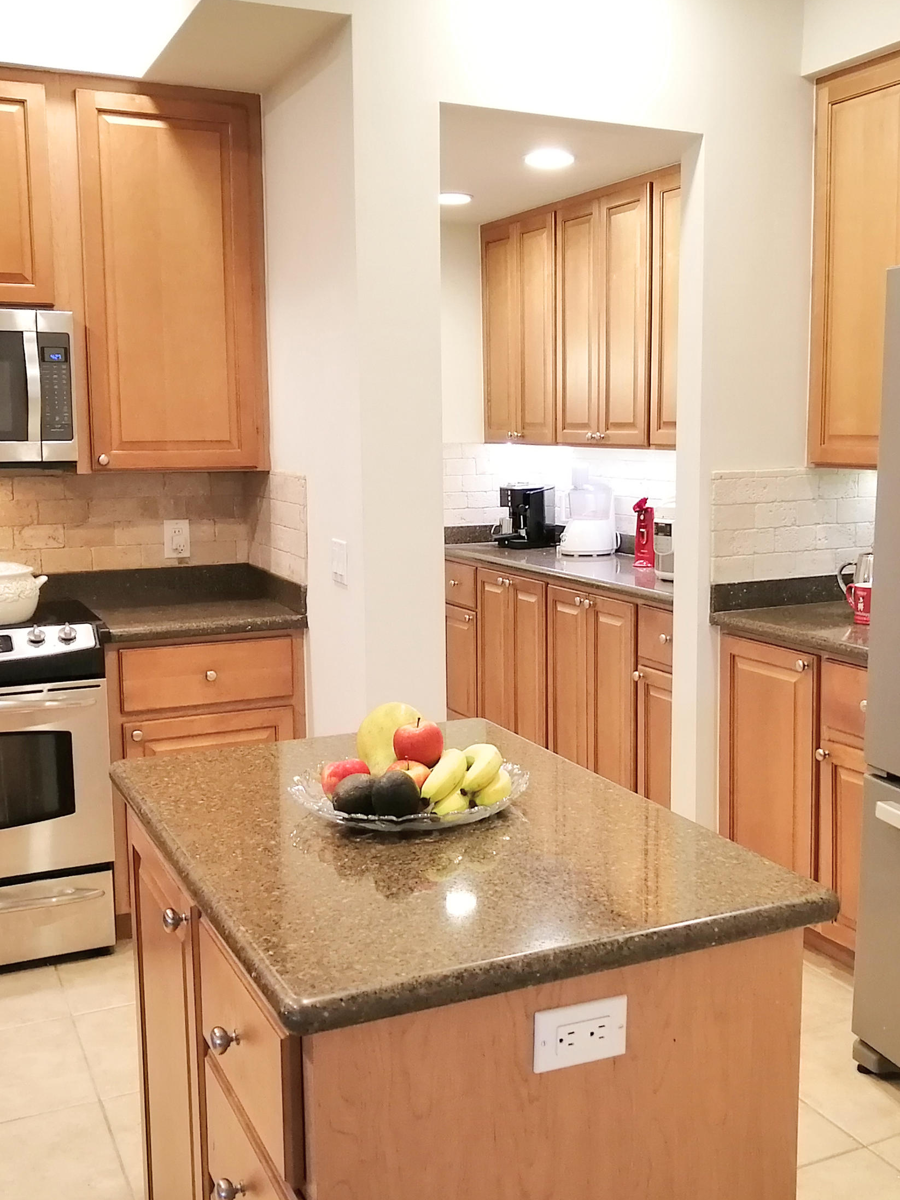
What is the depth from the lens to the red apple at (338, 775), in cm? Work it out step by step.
Edge pixels: (322, 789), (366, 763)
Actual size parallel to the image plane: about 7.4 cm
Size in the image = sqrt((366 - 322)^2 + (789 - 763)^2) = 51 px
Focal length: about 1280 px
Distance from the camera = focal length * actual size / size in the image = 1280 * 7.4 / 51 = 185.7 cm
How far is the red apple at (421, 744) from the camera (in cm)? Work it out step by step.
Edge pixels: (393, 744), (443, 744)
Actual size parallel to the image plane: about 7.2 cm
Size in the image = 443 - 393 = 50 px
Distance from the camera = focal length * actual size / size in the image = 1280 * 7.2 / 50 = 184.3 cm
